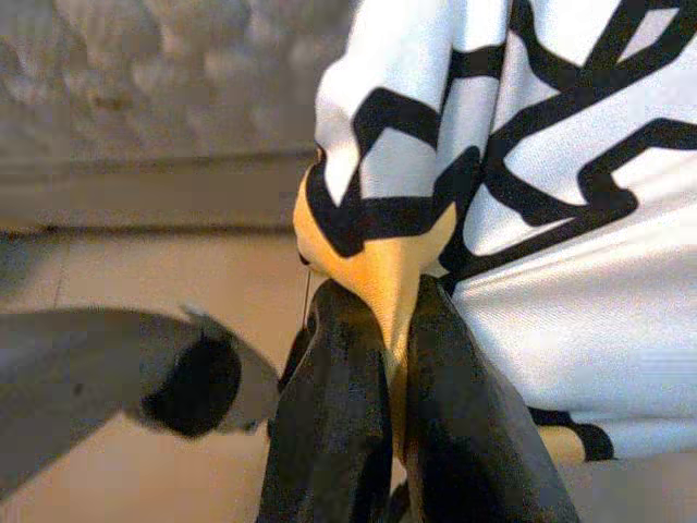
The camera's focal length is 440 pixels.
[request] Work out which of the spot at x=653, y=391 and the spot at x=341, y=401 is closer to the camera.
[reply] spot at x=341, y=401
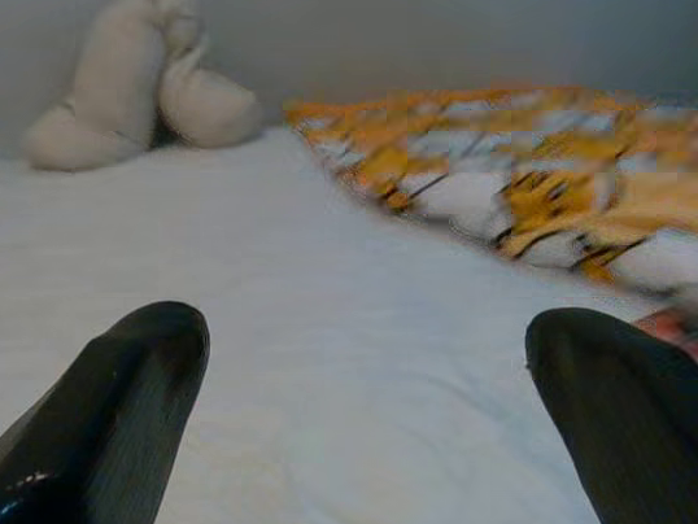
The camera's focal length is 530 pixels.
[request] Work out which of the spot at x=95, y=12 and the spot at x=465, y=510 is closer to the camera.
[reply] spot at x=465, y=510
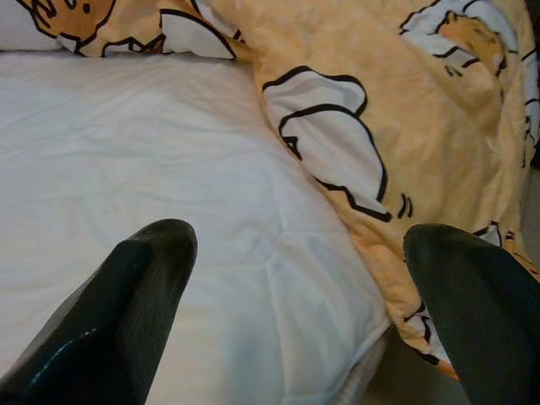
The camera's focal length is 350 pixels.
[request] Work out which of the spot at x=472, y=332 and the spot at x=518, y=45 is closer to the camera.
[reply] spot at x=472, y=332
